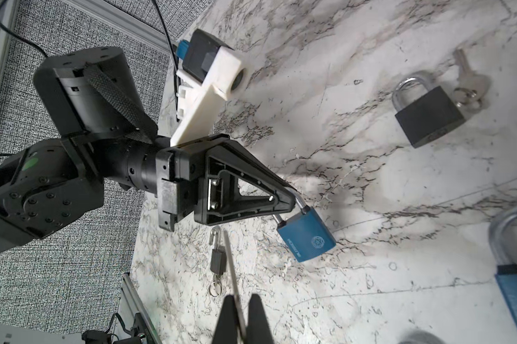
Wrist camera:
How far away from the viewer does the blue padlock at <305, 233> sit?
19 cm.
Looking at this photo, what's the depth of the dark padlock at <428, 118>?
16 cm.
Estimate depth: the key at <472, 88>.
15 cm.
